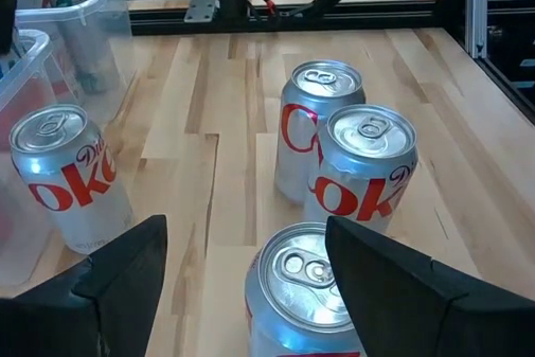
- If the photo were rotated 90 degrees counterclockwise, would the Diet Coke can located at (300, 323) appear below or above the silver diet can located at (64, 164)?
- above
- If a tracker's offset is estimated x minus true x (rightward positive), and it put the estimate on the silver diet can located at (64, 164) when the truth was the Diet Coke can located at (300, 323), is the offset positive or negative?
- negative
